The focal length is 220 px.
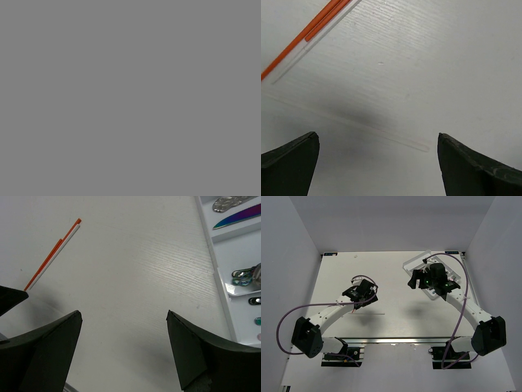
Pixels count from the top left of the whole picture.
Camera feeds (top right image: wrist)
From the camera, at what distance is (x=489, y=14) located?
0.250 m

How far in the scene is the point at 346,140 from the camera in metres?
0.249

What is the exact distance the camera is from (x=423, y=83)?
0.829ft

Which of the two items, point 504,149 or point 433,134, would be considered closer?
point 433,134

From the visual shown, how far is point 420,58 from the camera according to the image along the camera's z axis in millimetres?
245

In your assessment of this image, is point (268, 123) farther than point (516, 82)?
No

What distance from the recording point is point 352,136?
9.82 inches

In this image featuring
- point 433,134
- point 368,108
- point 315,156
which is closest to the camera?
point 315,156

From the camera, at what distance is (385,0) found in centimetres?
22.4

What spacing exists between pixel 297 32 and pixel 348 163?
0.514 ft

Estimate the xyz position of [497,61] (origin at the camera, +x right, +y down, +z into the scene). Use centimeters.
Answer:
(12.8, -4.3, 26.6)

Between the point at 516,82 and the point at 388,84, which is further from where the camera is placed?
the point at 516,82

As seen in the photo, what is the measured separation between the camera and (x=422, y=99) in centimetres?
25.7

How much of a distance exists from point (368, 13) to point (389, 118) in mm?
115

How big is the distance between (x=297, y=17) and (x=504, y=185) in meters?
0.219

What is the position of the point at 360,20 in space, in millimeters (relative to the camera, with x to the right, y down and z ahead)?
(-32, -78, 223)

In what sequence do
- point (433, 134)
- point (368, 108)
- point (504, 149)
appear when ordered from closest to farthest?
point (368, 108)
point (433, 134)
point (504, 149)

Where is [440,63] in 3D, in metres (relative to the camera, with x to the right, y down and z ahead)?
(0.056, -0.039, 0.251)

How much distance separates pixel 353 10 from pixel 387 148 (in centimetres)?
15.9

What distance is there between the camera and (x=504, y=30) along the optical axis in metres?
0.258

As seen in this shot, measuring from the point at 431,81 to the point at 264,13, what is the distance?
0.184 m

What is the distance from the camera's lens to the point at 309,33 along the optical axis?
0.704 feet

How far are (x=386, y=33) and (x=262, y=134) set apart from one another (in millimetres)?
173
